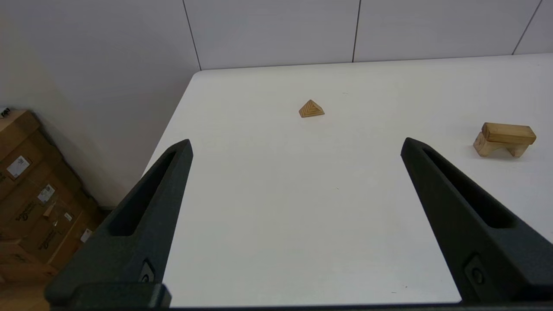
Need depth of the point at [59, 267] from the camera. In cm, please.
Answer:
roughly 103.3 centimetres
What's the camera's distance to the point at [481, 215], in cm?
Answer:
roughly 8.7 centimetres
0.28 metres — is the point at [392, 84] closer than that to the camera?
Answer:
no
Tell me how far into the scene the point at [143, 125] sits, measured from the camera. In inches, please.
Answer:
roughly 34.5 inches
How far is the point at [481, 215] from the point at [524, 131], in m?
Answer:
roughly 0.449 metres
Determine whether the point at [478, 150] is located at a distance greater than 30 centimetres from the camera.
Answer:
yes
